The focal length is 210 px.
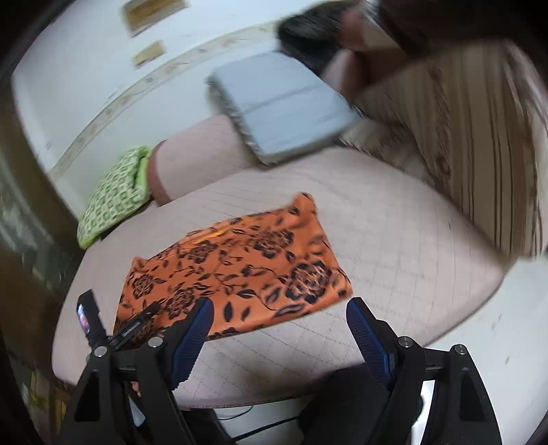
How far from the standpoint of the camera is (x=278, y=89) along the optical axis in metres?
0.567

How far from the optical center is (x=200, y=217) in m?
0.571

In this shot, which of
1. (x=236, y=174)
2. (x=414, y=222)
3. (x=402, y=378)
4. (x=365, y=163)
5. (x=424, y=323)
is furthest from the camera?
(x=236, y=174)

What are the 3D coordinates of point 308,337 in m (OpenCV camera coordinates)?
(0.044, 0.133, 0.264)

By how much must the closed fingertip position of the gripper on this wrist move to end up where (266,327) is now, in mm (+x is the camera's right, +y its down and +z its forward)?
(-13, 90, 155)

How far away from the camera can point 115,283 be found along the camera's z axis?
0.476 metres

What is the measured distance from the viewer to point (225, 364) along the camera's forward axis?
262mm

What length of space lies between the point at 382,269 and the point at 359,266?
38mm

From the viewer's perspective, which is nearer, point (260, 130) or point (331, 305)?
point (331, 305)

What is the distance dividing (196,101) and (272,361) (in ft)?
3.404

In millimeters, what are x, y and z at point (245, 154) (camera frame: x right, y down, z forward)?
(-106, -302, 713)

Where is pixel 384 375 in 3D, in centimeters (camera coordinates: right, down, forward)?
(4.2, 5.3, 6.1)

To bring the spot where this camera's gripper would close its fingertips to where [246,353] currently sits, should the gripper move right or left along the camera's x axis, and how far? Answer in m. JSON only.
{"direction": "left", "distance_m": 0.043}

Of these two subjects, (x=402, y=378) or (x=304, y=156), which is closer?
(x=402, y=378)

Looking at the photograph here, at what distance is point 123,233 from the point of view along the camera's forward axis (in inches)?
27.64

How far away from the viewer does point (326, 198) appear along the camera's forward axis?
451mm

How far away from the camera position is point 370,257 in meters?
0.314

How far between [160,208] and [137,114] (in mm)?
568

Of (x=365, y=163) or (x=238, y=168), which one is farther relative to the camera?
(x=238, y=168)

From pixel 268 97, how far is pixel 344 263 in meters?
0.559

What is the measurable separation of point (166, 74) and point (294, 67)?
0.614 meters

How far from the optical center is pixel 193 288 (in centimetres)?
34.4

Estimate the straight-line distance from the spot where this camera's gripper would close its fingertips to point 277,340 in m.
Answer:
0.177

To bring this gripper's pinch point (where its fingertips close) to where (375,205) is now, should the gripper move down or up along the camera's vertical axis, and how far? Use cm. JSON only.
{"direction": "up", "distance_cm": 10.3}

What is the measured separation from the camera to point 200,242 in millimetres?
440

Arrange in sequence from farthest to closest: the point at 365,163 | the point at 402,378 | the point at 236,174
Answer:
the point at 236,174, the point at 365,163, the point at 402,378

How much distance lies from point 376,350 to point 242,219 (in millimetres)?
406
